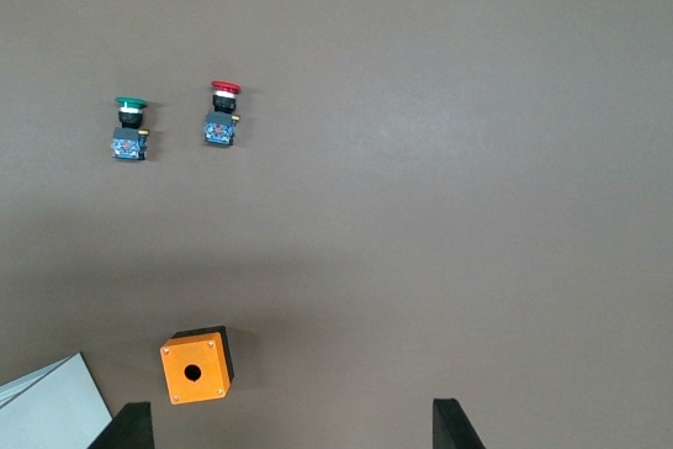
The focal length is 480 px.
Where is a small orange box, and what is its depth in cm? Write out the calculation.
Position in the image: (196, 357)
Edges: (165, 371), (229, 360)
Apparent size = √((229 - 165)² + (371 - 360)²) = 65 px
True size ≈ 8.2 cm
Depth = focal length · true size / apparent size = 480 · 8.2 / 65 = 60.6 cm
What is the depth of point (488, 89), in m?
0.623
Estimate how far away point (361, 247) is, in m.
0.650
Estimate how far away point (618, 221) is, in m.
0.641
